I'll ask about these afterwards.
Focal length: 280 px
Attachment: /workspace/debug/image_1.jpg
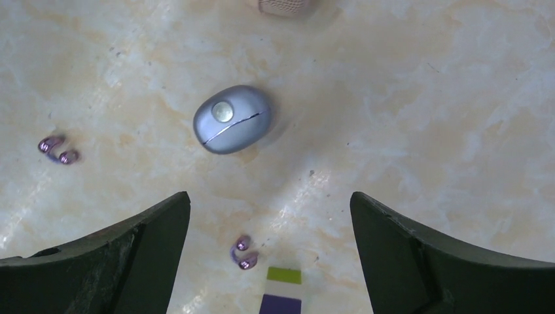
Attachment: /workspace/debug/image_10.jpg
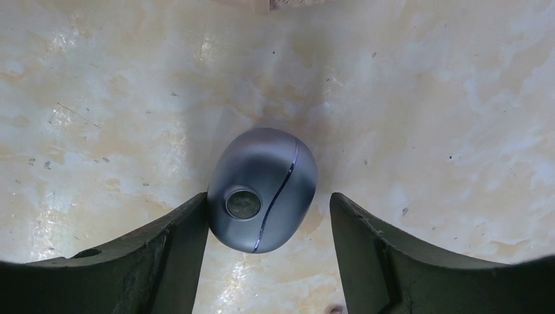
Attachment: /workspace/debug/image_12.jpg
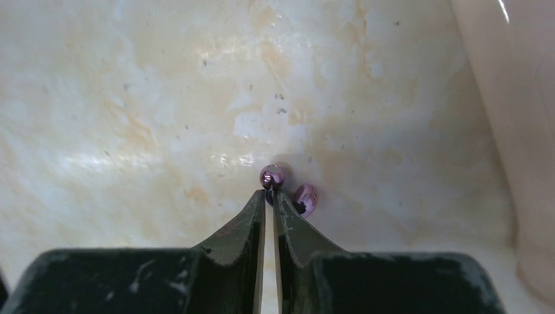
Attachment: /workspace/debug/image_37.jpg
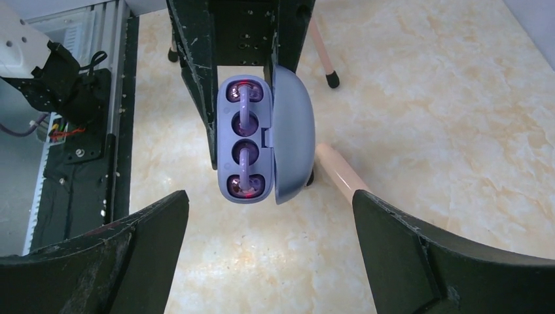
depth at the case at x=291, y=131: 12.4 centimetres
